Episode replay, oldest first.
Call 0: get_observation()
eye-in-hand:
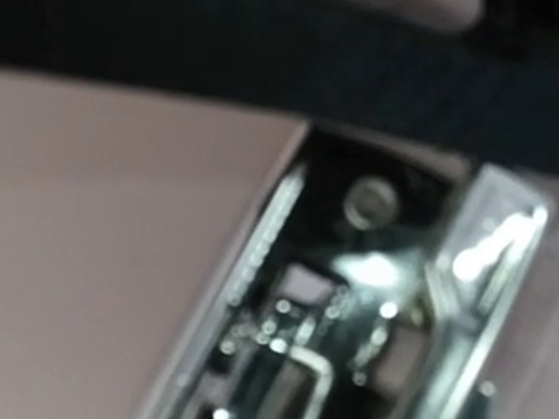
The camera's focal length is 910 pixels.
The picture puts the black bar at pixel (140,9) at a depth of 6.1 cm.
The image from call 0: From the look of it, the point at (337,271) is 10.3 cm from the camera.
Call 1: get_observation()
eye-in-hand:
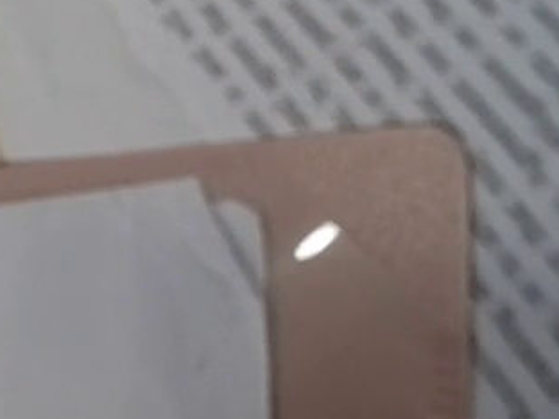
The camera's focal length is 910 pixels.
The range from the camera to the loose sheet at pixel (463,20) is 10.8 cm.
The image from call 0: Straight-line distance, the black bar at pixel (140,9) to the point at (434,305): 5.4 cm.
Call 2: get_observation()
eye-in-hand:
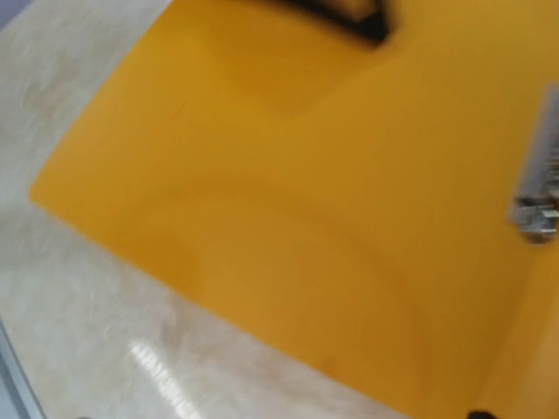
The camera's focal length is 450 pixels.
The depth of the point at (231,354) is 26.2 cm.
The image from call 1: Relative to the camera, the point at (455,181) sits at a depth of 10.4 cm.
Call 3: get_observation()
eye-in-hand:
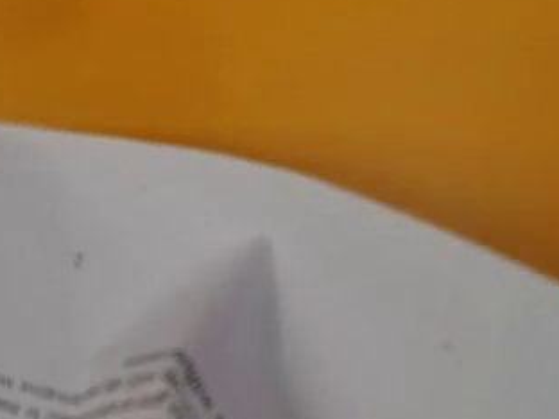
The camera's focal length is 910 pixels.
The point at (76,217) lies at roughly 16.5 cm from the camera.
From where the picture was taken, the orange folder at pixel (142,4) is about 18.2 cm away.
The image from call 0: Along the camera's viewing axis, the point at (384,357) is 10.1 cm out.
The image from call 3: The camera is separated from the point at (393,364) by 14.8 cm.
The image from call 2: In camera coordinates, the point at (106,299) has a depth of 30.3 cm.
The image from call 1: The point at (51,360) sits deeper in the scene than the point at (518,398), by 2.3 cm.
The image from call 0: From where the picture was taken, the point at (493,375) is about 10.1 cm away.
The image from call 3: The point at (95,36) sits 18.3 cm from the camera.
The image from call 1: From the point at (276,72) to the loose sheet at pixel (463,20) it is 2.4 cm.
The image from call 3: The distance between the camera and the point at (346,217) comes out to 16.0 cm.
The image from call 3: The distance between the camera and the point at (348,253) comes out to 15.7 cm.
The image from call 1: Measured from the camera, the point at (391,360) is 10.3 cm away.
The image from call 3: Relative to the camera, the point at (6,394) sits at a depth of 15.2 cm.
